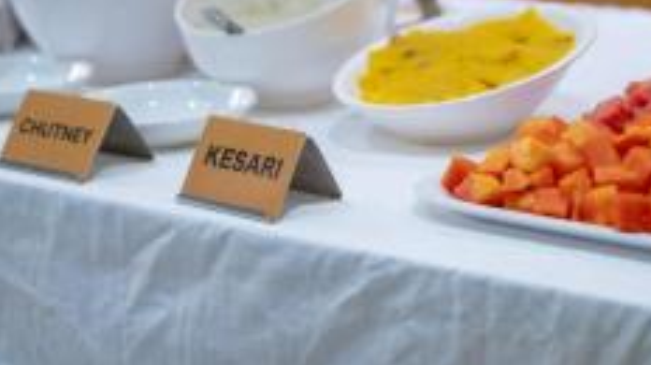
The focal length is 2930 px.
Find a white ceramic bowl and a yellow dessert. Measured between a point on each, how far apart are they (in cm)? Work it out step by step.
White ceramic bowl: at (467, 108), depth ≈ 228.2 cm
Yellow dessert: at (461, 60), depth ≈ 239.1 cm
Gap in the image plane ≈ 3.4 cm
Depth gap = 239.1 - 228.2 = 10.9 cm
Total distance = √(gap in the image plane² + depth gap²) = √(3.4² + 10.9²) = 11.4 cm
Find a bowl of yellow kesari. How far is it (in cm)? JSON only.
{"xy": [464, 74], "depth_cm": 235.4}
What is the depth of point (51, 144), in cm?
231.6
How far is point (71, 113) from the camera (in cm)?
232.7
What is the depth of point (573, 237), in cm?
205.9
